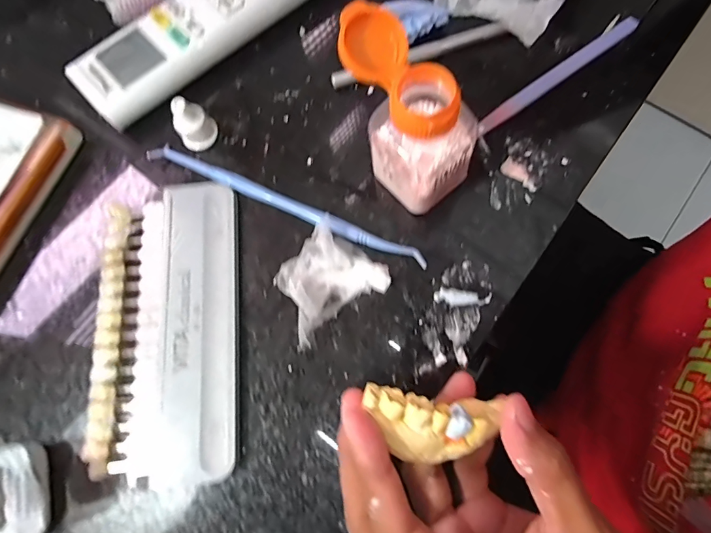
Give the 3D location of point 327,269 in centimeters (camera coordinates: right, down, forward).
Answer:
(-1.4, 0.2, 21.9)

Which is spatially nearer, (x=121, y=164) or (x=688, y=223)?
(x=121, y=164)

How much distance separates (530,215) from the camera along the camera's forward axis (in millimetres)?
218

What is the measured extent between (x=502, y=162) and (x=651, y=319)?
9.46 inches

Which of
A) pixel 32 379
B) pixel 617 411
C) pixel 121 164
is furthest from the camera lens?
pixel 617 411

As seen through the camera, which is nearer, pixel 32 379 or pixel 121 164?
pixel 32 379

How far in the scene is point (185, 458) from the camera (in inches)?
7.70

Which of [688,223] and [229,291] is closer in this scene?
[229,291]

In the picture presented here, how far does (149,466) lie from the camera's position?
19.8 centimetres

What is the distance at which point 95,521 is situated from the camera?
7.83 inches

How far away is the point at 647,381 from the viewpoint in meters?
0.324

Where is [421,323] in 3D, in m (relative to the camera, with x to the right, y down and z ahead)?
(0.034, 0.029, 0.208)

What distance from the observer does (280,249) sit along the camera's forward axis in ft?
0.747

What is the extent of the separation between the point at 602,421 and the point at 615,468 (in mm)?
43

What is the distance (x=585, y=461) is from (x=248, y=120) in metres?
0.400

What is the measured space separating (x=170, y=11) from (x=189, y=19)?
1.4 cm

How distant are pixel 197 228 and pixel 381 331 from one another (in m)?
0.112

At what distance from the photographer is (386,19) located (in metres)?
0.175

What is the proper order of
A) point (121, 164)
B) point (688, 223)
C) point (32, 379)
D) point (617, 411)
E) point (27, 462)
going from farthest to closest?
point (688, 223)
point (617, 411)
point (121, 164)
point (32, 379)
point (27, 462)

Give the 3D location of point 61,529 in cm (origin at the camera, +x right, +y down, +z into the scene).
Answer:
(-12.9, 11.7, 19.8)

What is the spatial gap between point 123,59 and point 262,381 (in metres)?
0.200

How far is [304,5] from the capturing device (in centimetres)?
26.9

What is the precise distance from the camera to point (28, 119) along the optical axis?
0.793 ft
